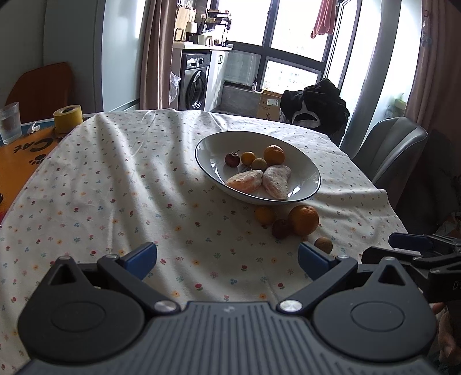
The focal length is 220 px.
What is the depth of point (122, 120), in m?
0.473
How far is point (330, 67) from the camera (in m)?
2.042
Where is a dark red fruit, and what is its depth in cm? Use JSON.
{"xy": [232, 159], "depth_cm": 35.6}
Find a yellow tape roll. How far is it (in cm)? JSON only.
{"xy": [68, 117], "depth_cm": 38.6}
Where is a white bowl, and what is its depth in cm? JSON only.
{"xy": [212, 150], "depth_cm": 36.1}
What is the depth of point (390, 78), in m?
0.899
